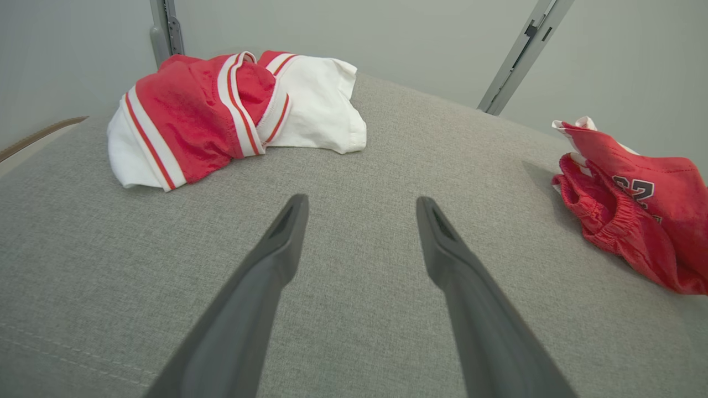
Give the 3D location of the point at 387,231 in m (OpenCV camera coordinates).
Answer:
(0.030, 0.036, 0.231)

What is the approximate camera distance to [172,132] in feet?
0.690

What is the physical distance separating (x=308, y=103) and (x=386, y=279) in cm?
18.4

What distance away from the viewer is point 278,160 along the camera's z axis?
259 mm

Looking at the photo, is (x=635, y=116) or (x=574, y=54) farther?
(x=635, y=116)

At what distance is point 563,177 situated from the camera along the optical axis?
1.002ft

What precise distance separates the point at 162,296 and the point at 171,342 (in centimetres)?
3.0

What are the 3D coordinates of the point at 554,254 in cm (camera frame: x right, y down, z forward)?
(19.5, 6.3, 25.5)

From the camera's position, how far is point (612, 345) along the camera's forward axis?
0.686 ft

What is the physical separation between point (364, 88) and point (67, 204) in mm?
363

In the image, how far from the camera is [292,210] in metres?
0.095

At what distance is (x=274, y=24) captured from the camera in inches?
30.46

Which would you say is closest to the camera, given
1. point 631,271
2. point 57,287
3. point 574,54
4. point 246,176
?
point 57,287

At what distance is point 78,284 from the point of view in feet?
0.538

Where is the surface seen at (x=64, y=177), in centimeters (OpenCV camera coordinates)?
(-23.2, -1.0, 20.7)

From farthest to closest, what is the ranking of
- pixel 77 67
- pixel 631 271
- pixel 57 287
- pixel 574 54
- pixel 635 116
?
1. pixel 635 116
2. pixel 574 54
3. pixel 77 67
4. pixel 631 271
5. pixel 57 287

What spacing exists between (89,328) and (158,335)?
4.2 centimetres

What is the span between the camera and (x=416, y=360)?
179mm

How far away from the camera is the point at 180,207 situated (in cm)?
20.7

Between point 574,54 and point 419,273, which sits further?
point 574,54

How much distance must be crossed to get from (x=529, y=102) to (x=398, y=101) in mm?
624

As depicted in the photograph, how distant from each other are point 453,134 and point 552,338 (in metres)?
0.254

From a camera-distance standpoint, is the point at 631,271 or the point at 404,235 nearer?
the point at 404,235
